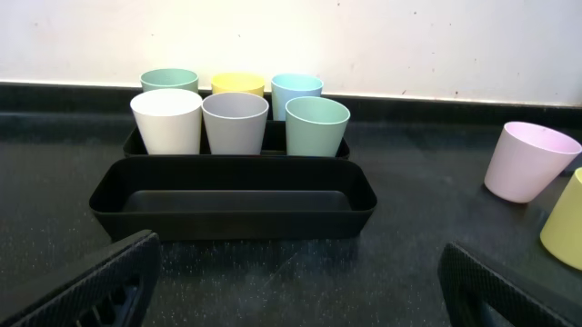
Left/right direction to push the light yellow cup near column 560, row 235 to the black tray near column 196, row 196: left.
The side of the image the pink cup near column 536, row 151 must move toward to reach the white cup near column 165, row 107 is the left.
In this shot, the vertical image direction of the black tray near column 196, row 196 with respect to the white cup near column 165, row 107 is down.
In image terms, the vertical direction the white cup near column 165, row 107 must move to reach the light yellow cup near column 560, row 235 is down.
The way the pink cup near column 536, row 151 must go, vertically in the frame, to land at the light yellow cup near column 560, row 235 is down.
